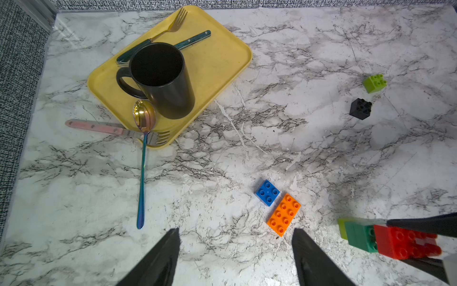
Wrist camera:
Q: In the wrist view, how should the gripper be shifted to sit in line with the black square brick at (360,109)?
[a] 26 centimetres left and 0 centimetres up
[b] 26 centimetres right and 0 centimetres up
A: b
Q: What's the depth of the red block in this frame?
[a] 35 centimetres
[b] 62 centimetres
[c] 19 centimetres
[d] 113 centimetres
A: c
Q: The red block, left or right of the fingertips, and how much?
[a] 18 centimetres left
[b] 18 centimetres right
A: b
Q: How far is the black square brick at (360,109) in front of your fingers, counting only the direction they point?
[a] 46 centimetres
[b] 26 centimetres
[c] 9 centimetres
[d] 15 centimetres
A: b
Q: Horizontal alignment with the lone lime square brick at (375,83) requires moving which way, left or right?
[a] right
[b] left
A: a
Q: Does the orange oblong brick at (284,214) sit on the left-hand side of the gripper in this picture?
[a] No
[b] Yes
A: a
Q: The blue square brick at (267,192), left or right of the fingertips, and how much?
[a] 6 centimetres right
[b] 6 centimetres left
A: a
Q: How much does the wrist need to advance for the fingertips to be even with the blue square brick at (267,192)?
[a] 4 centimetres
[b] 15 centimetres
[c] 8 centimetres
A: b
